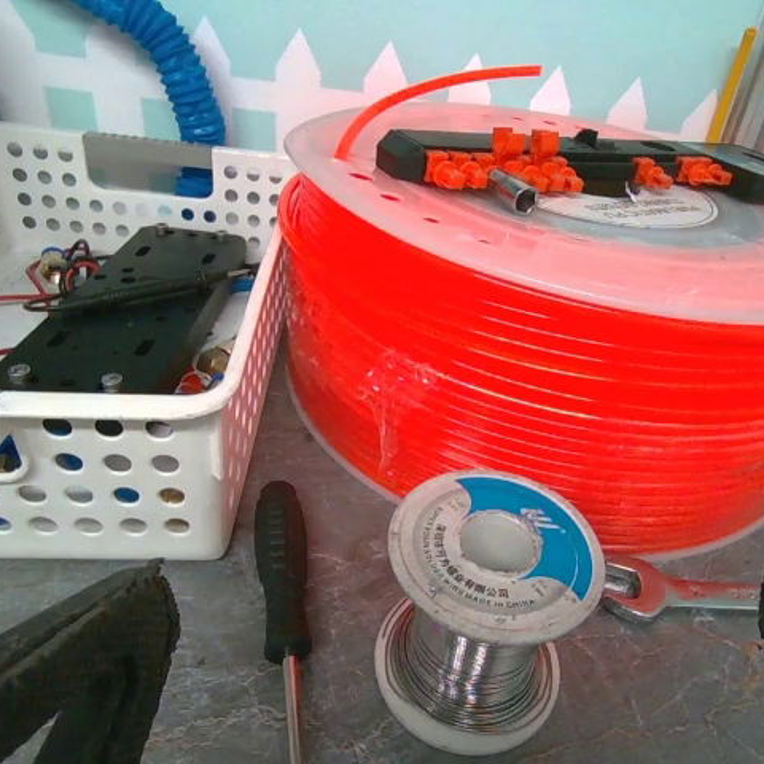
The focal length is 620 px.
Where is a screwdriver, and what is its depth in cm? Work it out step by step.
Position in the image: (280, 537)
Edges: (266, 623), (306, 621)
Apparent size = sqrt((306 - 266)^2 + (623 - 621)^2) = 40 px
True size: about 1.4 cm
Depth = focal length * true size / apparent size = 620 * 1.4 / 40 = 21.7 cm
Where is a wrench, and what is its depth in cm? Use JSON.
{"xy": [637, 589], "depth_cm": 24.8}
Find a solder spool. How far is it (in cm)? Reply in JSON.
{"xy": [497, 561], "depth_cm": 18.1}
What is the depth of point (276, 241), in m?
0.29
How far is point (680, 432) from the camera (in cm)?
22.9
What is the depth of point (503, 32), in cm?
41.4
